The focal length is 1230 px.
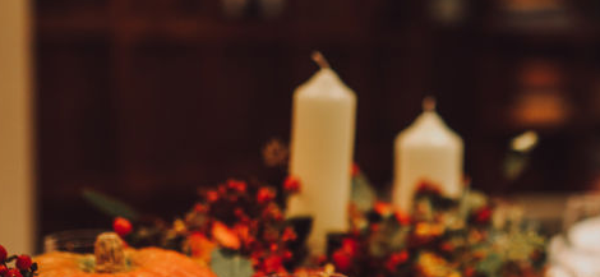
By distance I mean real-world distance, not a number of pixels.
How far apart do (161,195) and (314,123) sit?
11.1ft

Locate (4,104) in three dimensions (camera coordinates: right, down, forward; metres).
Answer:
(-0.91, -0.11, 4.04)

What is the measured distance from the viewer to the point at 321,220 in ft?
4.29

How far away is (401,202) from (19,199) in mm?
2741

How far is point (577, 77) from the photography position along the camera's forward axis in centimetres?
574

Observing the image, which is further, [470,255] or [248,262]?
[470,255]

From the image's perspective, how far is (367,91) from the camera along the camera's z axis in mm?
5239

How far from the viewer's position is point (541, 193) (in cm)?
597

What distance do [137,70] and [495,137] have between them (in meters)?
1.98

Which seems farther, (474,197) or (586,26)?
(586,26)

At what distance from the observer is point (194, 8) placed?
4.74m

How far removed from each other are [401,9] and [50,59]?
1713mm

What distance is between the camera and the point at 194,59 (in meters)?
4.74

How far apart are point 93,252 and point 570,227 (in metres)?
0.80

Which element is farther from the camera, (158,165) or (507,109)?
(507,109)

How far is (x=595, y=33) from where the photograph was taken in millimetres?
5680

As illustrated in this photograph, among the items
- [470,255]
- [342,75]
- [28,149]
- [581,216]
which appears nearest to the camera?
[470,255]

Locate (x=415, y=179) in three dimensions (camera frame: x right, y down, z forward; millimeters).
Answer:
(144, 51, 1537)

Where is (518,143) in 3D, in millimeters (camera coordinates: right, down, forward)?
(268, 6, 1502)

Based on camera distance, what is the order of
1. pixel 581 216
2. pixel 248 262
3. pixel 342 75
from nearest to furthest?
pixel 248 262 < pixel 581 216 < pixel 342 75

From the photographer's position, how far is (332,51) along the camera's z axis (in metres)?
5.14

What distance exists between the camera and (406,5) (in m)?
5.46

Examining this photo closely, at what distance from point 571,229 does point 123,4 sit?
2.96 m
